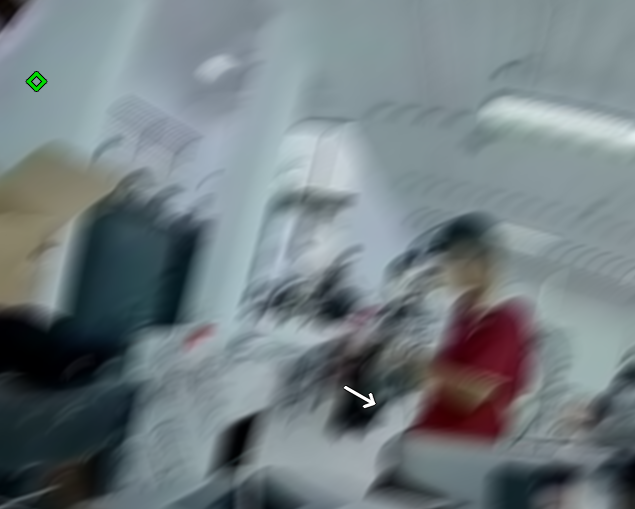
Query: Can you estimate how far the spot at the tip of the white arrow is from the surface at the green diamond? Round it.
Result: Around 327 cm.
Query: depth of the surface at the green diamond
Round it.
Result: The surface at the green diamond sits about 133 cm away.
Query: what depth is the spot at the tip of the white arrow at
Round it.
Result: Close to 298 cm.
